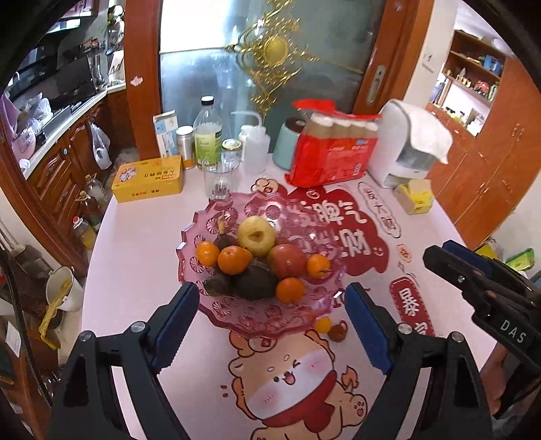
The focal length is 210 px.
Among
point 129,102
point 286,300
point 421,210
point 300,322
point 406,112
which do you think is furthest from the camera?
point 421,210

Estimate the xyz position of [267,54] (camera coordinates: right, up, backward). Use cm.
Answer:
(-0.4, 45.9, -40.3)

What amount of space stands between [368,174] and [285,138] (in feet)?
1.124

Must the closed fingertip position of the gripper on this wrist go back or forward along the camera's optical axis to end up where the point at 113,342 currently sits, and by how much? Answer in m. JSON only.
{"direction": "back", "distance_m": 0.072}

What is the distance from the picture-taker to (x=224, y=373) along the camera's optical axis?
0.850 feet

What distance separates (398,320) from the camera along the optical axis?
34.8 centimetres

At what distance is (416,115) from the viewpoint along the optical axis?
41.9 centimetres

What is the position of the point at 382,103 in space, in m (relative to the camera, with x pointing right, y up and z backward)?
(0.395, 0.437, -0.546)

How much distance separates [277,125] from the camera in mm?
589

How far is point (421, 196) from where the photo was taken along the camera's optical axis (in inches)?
21.74

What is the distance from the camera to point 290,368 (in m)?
0.278

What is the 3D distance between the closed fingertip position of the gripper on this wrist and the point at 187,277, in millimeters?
201

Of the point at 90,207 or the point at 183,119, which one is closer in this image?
the point at 183,119

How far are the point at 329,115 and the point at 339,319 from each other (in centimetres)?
44.2

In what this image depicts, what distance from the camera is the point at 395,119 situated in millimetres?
469

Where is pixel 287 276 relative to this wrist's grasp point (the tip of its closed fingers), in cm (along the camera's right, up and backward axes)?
(2.9, -4.1, -20.0)

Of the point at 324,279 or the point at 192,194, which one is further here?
the point at 192,194

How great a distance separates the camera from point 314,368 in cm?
28.2

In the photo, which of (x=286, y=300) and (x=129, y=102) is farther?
(x=129, y=102)

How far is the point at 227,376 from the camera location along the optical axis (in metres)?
0.257

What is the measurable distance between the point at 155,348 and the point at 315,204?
1.630 feet

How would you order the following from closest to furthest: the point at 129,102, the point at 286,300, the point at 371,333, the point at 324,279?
the point at 371,333 → the point at 286,300 → the point at 324,279 → the point at 129,102

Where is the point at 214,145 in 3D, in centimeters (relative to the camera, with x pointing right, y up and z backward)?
(-13.6, 21.0, -47.9)

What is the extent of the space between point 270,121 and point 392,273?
0.541 meters

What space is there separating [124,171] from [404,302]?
74.7 centimetres

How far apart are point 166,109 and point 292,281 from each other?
1.796 ft

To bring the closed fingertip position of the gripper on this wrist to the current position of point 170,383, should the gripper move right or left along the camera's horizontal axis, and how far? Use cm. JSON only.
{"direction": "left", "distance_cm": 15.3}
